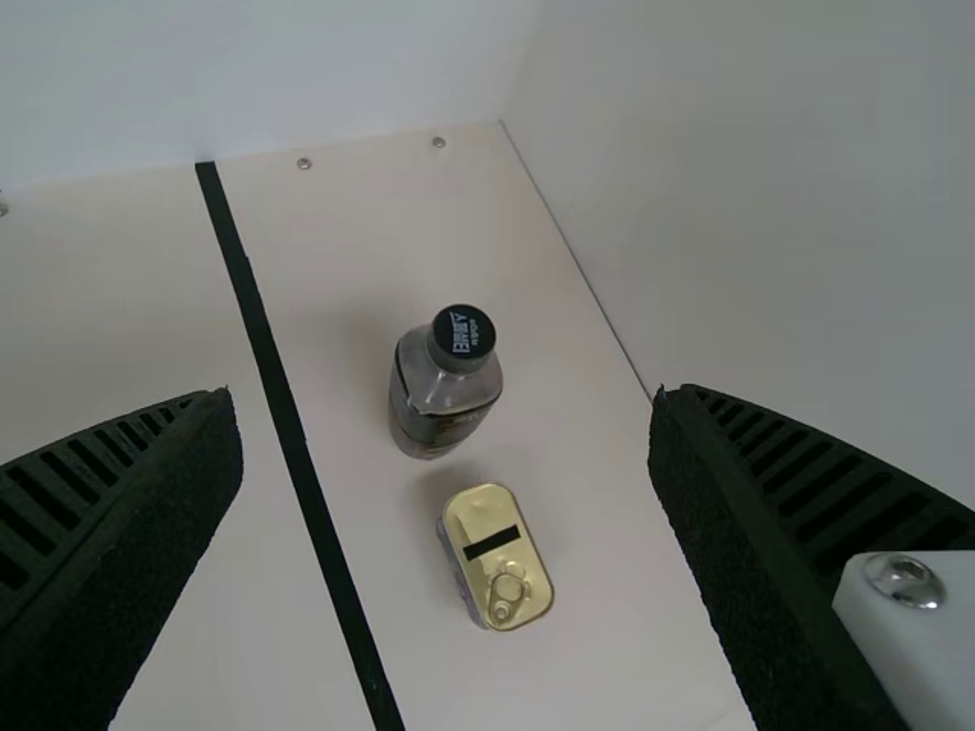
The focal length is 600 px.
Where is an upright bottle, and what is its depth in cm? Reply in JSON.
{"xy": [442, 389], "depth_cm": 37.4}
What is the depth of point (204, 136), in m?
0.537
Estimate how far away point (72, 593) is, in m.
0.066
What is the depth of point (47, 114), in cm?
46.2
